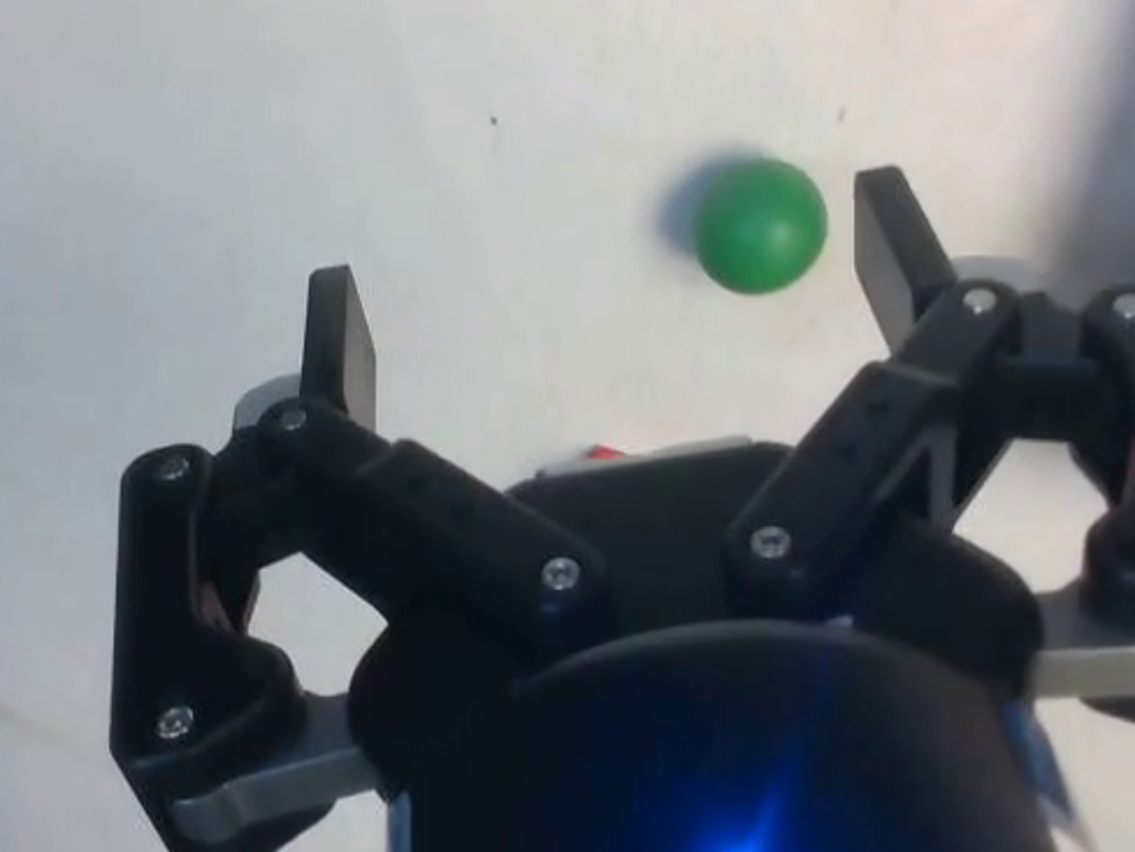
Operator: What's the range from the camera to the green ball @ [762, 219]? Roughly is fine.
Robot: 45 cm
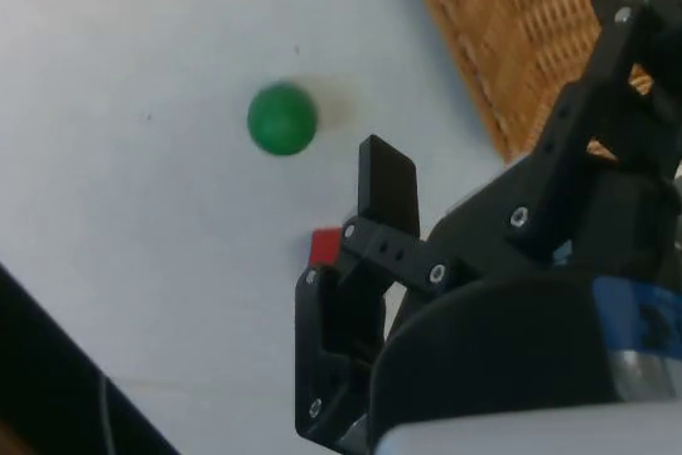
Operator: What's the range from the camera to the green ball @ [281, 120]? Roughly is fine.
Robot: 45 cm
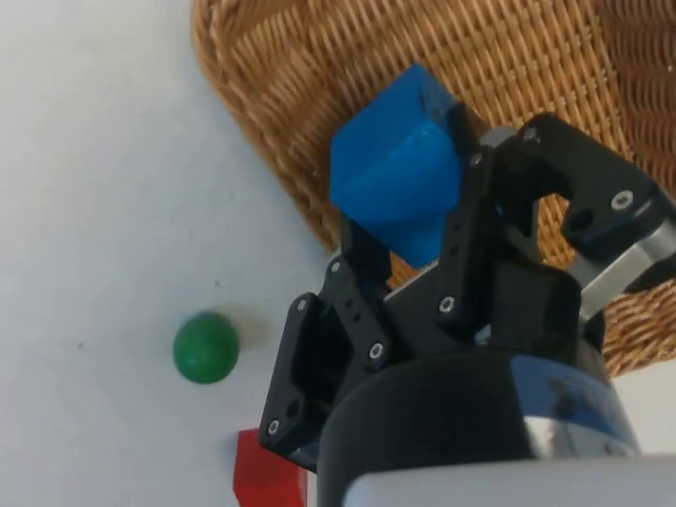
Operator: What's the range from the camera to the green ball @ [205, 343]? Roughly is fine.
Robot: 40 cm
